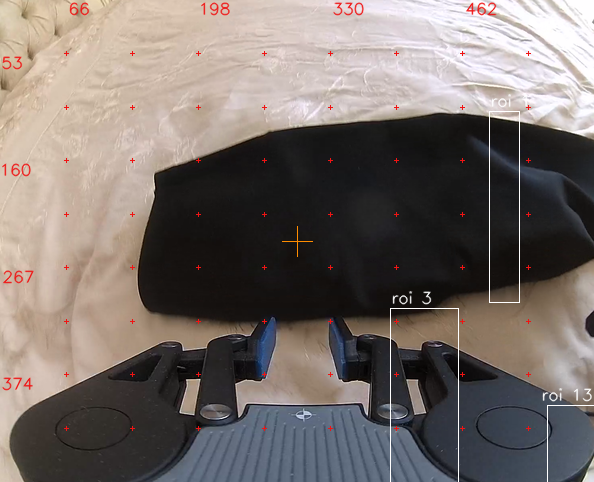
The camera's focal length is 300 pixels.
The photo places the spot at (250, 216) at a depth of 22 centimetres.
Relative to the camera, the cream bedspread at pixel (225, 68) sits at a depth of 36 centimetres.
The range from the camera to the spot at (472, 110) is 26 centimetres.
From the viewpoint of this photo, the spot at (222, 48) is 39 centimetres away.
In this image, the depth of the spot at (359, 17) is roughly 39 centimetres.
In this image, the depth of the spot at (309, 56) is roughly 34 centimetres.
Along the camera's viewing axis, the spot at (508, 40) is 34 centimetres out.
